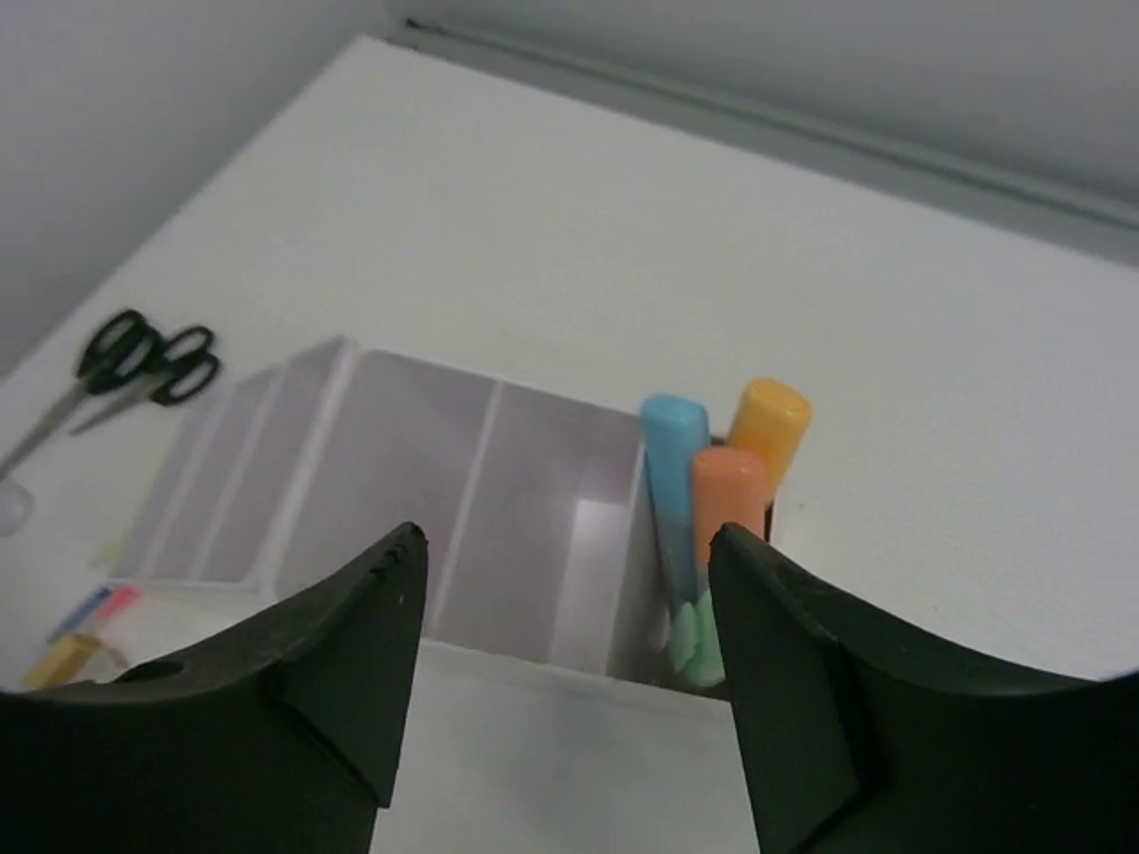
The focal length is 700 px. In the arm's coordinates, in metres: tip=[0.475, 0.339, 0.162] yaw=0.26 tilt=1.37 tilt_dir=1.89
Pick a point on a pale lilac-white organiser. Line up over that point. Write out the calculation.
Pale lilac-white organiser: at (346, 443)
Going straight down, the gripper lands at: (656, 654)
Gap right in the picture ≈ -0.095 m
Gap up in the picture ≈ 0.064 m
Picture right, in the arm's axes = (cos(yaw), sin(yaw)) = (cos(0.26), sin(0.26)) = (0.966, 0.257)
Picture up, in the arm's axes = (-sin(yaw), cos(yaw)) = (-0.257, 0.966)
Move = gap right × picture right + gap up × picture up = -0.095 × (0.966, 0.257) + 0.064 × (-0.257, 0.966) = (-0.108, 0.037) m
Target = tip + move = (0.475, 0.339) + (-0.108, 0.037) = (0.367, 0.376) m
Length of the move = √((-0.108)² + 0.037²) = 0.114 m
Lined up already (within 0.02 m)? 0.114 ≥ 0.02, so no
